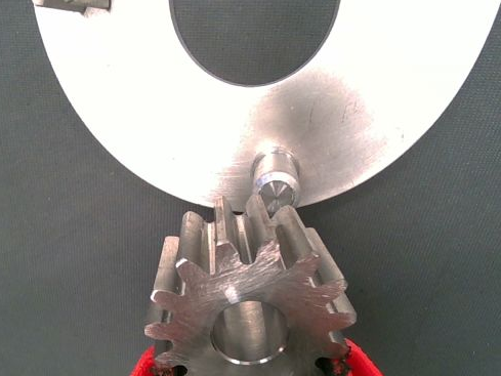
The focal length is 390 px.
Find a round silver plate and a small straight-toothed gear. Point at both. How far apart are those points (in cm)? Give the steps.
Round silver plate: pixel (394, 59), depth ≈ 11.6 cm
Small straight-toothed gear: pixel (233, 264), depth ≈ 7.0 cm
Offset across the image ≈ 7.7 cm
Depth offset = 11.6 − 7.0 = 4.6 cm
Straight-line distance = √(offset across the image² + depth offset²) = √(7.7² + 4.6²) = 9.0 cm
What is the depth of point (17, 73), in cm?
13.7
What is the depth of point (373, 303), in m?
0.165
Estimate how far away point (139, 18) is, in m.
0.119
